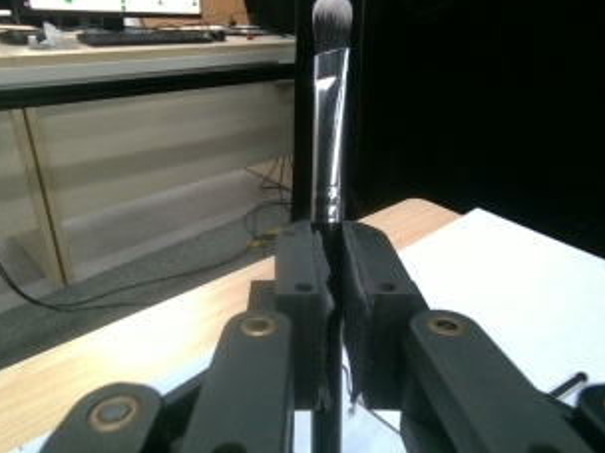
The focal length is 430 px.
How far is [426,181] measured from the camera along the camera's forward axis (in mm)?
1299

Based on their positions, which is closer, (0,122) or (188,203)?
(0,122)

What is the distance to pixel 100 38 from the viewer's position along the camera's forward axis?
1.243 metres

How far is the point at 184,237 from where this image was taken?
5.798 ft

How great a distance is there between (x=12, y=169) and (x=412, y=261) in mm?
1124

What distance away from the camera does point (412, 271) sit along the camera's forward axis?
47.9 centimetres

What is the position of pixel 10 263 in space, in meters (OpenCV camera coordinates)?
(-1.037, 0.131, 1.488)

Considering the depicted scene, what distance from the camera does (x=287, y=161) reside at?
2.097 m

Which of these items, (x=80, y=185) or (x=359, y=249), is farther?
(x=80, y=185)

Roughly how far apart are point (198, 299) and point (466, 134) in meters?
0.948

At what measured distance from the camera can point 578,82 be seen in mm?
914

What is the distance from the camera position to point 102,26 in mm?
1521

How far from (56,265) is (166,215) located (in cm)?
57.3

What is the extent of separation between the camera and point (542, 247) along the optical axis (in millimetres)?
551

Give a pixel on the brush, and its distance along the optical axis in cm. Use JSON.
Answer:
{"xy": [329, 112], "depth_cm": 11.5}

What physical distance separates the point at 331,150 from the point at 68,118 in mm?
1307

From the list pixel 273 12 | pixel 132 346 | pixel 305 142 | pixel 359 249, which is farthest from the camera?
pixel 273 12

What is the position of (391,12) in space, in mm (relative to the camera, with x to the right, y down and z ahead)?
(254, -617, 1253)
